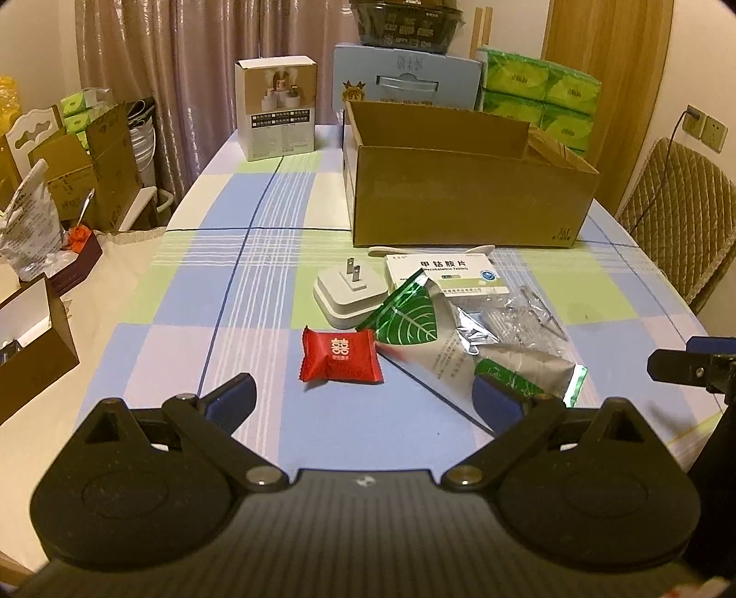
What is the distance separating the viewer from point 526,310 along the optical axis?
0.316 meters

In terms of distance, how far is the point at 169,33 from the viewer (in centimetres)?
102.5

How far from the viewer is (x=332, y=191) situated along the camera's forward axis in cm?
52.4

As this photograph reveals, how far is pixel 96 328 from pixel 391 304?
72.0 cm

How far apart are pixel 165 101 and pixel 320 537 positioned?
180.4 centimetres

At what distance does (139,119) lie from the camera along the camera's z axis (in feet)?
3.613

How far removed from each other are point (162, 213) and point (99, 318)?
992 millimetres

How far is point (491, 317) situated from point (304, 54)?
4.948 ft

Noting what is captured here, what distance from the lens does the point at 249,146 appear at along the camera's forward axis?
1.882 ft

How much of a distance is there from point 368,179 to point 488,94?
0.394 m

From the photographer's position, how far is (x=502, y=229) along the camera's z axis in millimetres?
424

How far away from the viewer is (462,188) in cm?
37.5

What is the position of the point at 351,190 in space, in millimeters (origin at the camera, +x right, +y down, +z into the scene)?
(-19, -131, 419)

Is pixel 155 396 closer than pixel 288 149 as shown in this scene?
Yes

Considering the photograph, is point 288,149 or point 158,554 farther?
point 288,149

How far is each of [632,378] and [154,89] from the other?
6.316 feet

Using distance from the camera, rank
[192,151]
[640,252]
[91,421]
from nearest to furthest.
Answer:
[91,421]
[640,252]
[192,151]

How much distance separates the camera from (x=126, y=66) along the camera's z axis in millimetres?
1090

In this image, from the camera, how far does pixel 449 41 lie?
1.651 feet

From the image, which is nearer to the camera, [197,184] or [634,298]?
[634,298]

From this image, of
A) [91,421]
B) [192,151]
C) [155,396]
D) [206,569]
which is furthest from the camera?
[192,151]

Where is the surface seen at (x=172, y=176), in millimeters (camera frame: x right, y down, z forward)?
(-1021, -619, 1529)

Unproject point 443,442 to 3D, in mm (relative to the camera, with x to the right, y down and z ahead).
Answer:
(60, 115, 244)
